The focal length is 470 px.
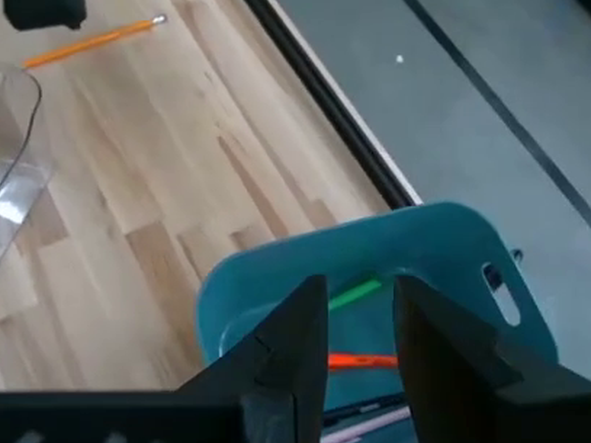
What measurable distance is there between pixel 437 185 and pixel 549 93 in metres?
0.902

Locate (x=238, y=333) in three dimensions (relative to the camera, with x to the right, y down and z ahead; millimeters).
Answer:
(-53, 107, 454)

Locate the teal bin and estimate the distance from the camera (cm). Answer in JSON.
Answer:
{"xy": [430, 234], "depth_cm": 45.6}

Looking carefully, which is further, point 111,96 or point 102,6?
point 102,6

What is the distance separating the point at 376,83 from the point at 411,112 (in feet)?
0.623

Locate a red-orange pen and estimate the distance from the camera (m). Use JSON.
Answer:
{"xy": [355, 362], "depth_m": 0.460}

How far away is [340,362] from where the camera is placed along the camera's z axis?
0.457 meters

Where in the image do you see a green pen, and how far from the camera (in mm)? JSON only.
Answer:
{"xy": [353, 295], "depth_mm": 486}

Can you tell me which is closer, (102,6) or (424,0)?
(102,6)

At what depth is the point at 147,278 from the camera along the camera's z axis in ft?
1.508

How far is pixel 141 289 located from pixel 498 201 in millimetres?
1652

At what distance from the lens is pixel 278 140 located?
1.850 feet

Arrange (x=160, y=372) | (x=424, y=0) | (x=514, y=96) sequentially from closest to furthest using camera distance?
(x=160, y=372) → (x=514, y=96) → (x=424, y=0)

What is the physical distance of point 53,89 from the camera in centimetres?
52.6

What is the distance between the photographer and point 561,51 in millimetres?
2323

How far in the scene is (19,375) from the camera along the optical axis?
15.79 inches

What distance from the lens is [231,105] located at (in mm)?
571

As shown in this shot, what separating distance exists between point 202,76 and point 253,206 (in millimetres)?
187

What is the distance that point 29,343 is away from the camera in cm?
41.3

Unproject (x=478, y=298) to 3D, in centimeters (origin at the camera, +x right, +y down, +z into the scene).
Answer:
(18.1, 7.6, 45.7)
